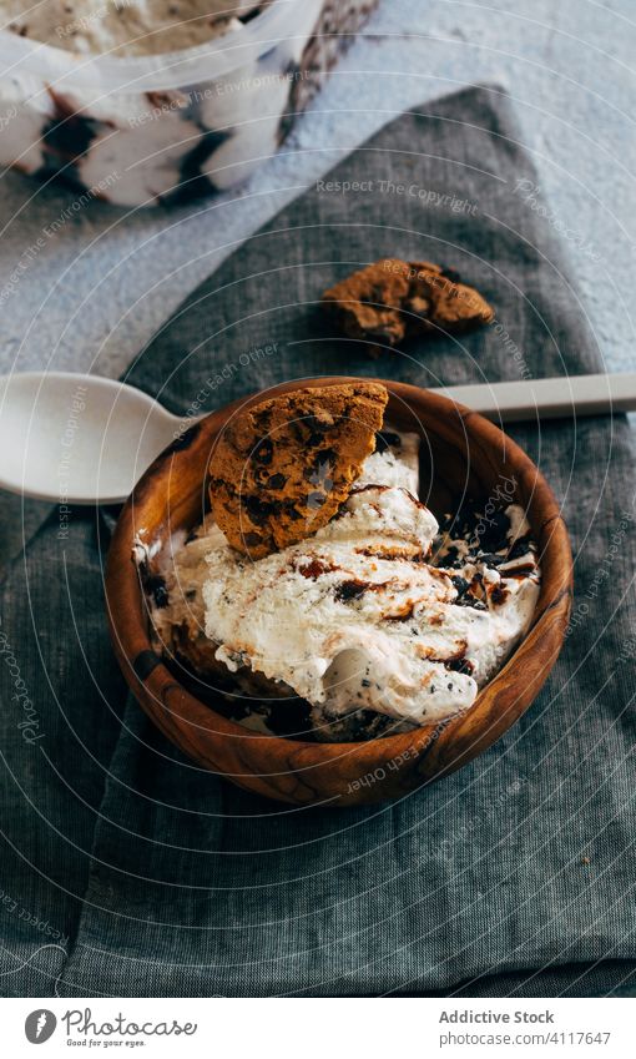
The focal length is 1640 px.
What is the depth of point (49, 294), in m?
0.654
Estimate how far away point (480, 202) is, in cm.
61.2
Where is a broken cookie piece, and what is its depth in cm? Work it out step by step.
Pixel: (292, 463)
Opposite edges: (222, 529), (378, 383)
Apparent size = sqrt((378 - 222)^2 + (529 - 383)^2) = 214 px
True size ≈ 6.0 cm
Depth = focal length * true size / apparent size = 1640 * 6.0 / 214 = 46.0 cm
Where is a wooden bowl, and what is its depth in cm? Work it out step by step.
Pixel: (375, 760)
Opposite edges: (136, 692), (566, 531)
Apparent size = sqrt((566 - 136)^2 + (692 - 531)^2) = 459 px
True size ≈ 12.8 cm
Depth = focal length * true size / apparent size = 1640 * 12.8 / 459 = 45.7 cm
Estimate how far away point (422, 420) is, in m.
0.495
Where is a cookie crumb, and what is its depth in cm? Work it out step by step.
Pixel: (404, 303)
Opposite edges: (323, 303), (486, 302)
Apparent size = sqrt((486 - 323)^2 + (303 - 302)^2) = 163 px
True size ≈ 5.7 cm
Depth = focal length * true size / apparent size = 1640 * 5.7 / 163 = 57.3 cm
